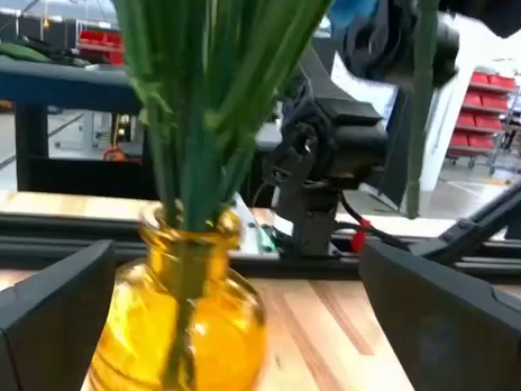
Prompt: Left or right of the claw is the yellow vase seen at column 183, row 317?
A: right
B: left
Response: B

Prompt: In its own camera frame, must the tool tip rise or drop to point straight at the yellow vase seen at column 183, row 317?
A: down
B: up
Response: A

